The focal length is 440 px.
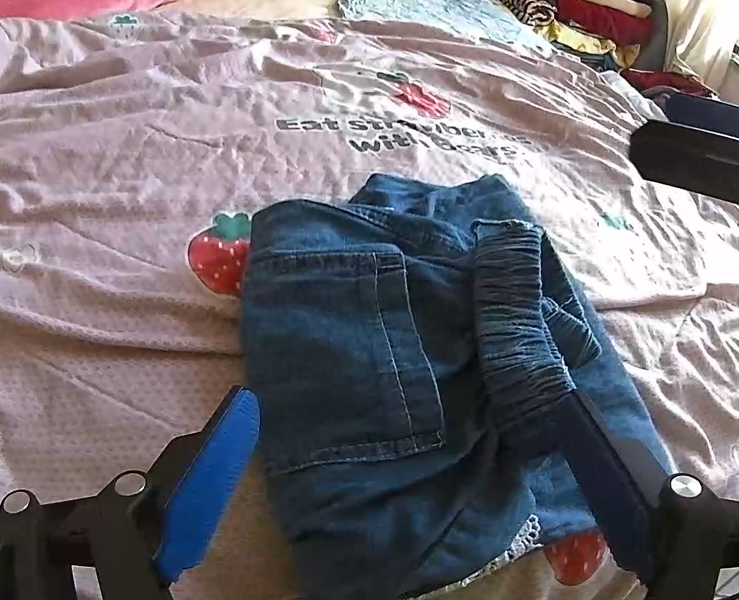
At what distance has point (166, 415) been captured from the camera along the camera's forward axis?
0.587 ft

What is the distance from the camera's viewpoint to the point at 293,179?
306 mm

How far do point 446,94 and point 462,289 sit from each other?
36.1cm

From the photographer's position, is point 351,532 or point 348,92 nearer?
point 351,532

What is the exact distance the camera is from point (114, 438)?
16.8 centimetres

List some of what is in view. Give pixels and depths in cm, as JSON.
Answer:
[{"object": "bed", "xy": [51, 207], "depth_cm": 24.8}]

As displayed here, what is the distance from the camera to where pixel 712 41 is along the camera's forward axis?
1.173 meters

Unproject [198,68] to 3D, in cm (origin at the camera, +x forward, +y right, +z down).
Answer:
(39.1, -18.3, -23.7)

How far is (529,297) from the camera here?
0.189m

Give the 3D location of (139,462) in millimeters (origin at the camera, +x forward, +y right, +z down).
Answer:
(165, -101, 71)

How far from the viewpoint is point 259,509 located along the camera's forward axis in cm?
16.7

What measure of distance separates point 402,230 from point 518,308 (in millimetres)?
78

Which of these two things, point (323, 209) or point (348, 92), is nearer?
point (323, 209)

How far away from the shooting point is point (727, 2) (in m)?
1.028

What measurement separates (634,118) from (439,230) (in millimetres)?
584

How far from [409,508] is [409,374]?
2.02 inches

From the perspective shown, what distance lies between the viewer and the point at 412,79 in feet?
1.577
